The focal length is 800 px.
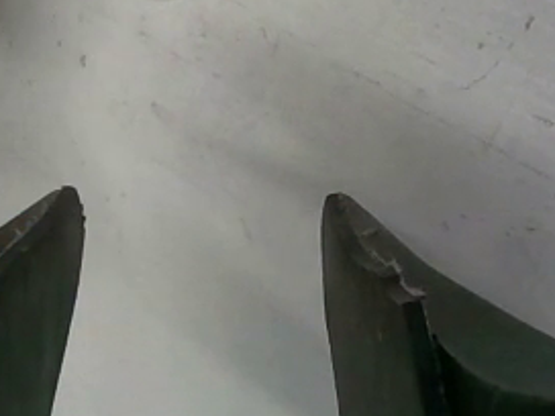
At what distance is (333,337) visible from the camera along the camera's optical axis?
139 millimetres

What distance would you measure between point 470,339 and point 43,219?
7.1cm

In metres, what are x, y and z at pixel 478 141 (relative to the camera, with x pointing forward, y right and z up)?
(0.170, 0.042, 0.014)

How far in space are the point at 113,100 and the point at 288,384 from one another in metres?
0.089

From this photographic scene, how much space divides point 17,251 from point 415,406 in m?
0.059

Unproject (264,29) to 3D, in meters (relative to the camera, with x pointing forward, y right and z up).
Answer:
(0.187, -0.003, 0.042)

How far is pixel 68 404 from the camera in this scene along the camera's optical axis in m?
0.265

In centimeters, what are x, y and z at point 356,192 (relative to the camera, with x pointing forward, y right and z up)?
(18.8, 1.8, 0.4)

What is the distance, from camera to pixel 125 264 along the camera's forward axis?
0.765 ft

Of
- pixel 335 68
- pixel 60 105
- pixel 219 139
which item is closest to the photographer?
pixel 335 68

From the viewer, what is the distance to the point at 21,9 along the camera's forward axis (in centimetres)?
22.6

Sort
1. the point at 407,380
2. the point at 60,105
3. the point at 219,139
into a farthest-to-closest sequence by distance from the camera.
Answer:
the point at 60,105, the point at 219,139, the point at 407,380

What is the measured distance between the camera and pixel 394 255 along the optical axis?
114 mm

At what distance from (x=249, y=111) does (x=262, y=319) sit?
55mm

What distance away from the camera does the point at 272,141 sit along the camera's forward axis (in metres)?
0.195

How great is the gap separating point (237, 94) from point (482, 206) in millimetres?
64

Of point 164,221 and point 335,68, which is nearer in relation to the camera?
point 335,68

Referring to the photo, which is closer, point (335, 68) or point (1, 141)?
point (335, 68)

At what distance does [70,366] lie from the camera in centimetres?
25.9

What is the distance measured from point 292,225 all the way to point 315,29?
0.049m

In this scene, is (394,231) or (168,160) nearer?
(394,231)

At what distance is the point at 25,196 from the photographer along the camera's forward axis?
0.813 feet

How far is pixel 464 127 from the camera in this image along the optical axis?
0.170 m
